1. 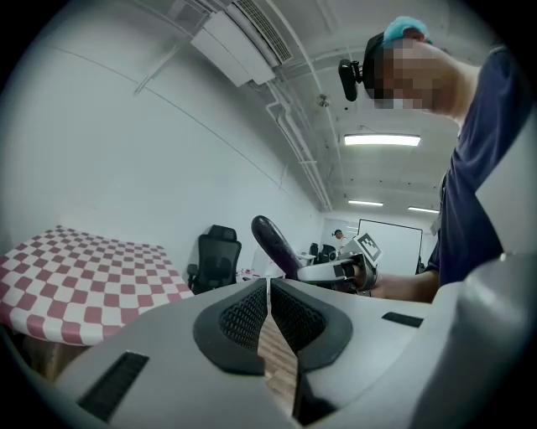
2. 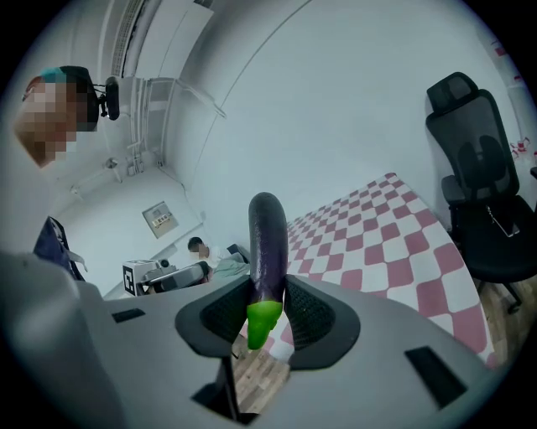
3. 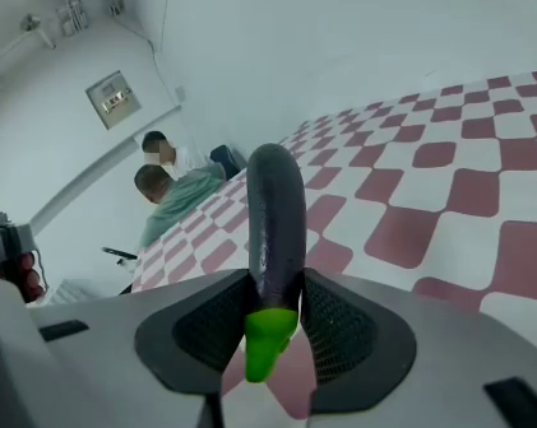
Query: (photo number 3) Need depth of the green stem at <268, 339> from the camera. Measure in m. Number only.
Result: 0.09
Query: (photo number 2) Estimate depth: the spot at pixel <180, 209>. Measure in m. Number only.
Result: 2.34
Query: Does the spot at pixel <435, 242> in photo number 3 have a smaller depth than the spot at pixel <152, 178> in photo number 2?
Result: Yes
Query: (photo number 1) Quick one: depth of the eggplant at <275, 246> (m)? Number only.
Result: 0.21
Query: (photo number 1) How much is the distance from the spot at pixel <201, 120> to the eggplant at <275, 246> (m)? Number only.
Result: 1.66
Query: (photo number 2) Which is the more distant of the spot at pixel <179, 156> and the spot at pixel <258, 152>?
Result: spot at pixel <179, 156>
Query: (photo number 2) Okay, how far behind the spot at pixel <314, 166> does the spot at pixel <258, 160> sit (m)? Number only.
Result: 0.33
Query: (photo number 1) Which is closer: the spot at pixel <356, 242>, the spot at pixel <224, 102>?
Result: spot at pixel <356, 242>
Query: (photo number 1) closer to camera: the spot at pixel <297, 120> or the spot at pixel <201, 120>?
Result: spot at pixel <201, 120>
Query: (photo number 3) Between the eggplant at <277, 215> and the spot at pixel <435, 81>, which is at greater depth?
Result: spot at pixel <435, 81>
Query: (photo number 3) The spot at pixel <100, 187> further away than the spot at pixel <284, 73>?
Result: Yes
